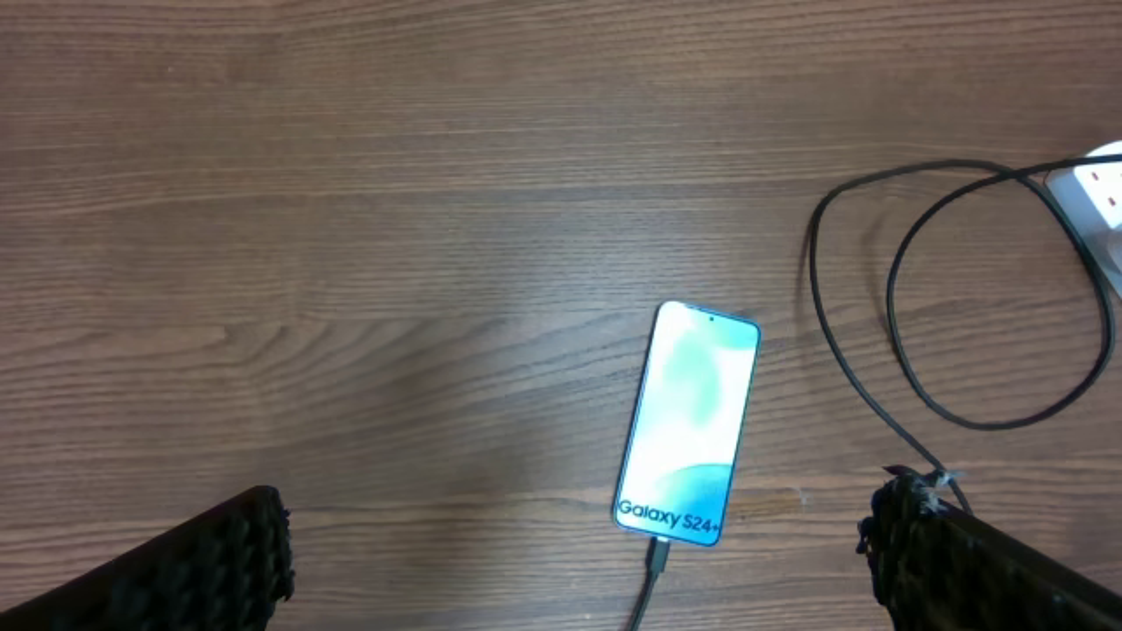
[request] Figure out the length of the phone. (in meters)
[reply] 0.158 meters.
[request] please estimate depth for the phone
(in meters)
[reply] 0.389 meters.
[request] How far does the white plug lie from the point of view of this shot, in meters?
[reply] 0.420 meters.
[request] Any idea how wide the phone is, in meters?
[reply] 0.075 meters.
